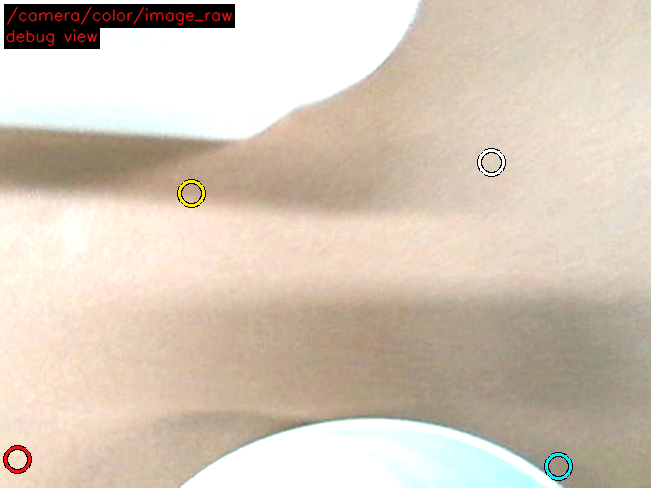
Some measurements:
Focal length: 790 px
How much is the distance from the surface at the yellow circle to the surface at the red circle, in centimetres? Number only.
8.3

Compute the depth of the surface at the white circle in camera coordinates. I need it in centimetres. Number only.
21.1

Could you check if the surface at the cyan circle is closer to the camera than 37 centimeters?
Yep

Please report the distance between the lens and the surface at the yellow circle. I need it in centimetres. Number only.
20.0

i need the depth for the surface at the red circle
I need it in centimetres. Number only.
19.2

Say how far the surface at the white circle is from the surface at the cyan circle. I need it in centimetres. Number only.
8.2

